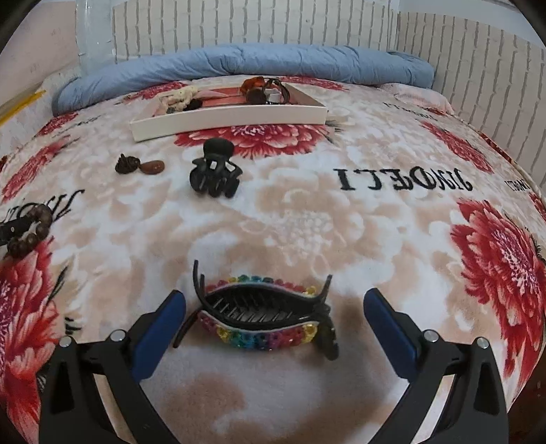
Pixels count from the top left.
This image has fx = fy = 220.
(1) Estimate the camera's range to the rainbow-beaded black hair clip at (262, 320). Give it in centimetres. A rough figure will do. Leave out the unit.
Solution: 9
(2) Would you say the oval bead at (153, 166) lies more than 10 centimeters from where the camera is? Reply YES or NO.
Solution: YES
(3) what is distance of the rolled blue quilt at (238, 62) to the camera
Give it in centimetres. A rough figure will do. Leave out the unit.
Solution: 71
(4) Estimate how far the rolled blue quilt at (238, 62) lies from the rainbow-beaded black hair clip at (262, 320) in the physical scene. Give it in centimetres. A rough figure will do. Leave out the unit.
Solution: 94
(5) How far from the oval bead at (153, 166) is the spot at (459, 212)? Give it in centimetres. A rough figure will do. Leave out the unit.
Solution: 39
(6) So how far away from us is the spot at (330, 108) in this picture? Give it in centimetres. A rough figure will do. Leave out the unit.
Solution: 45
(7) Seen from the camera, which is farther off, the spot at (302, 356) or the spot at (459, 212)?
Solution: spot at (459, 212)
(8) How far away from the viewer does the spot at (305, 348) sit? Give it in centimetres. A rough figure will do. Leave out the unit.
Solution: 10
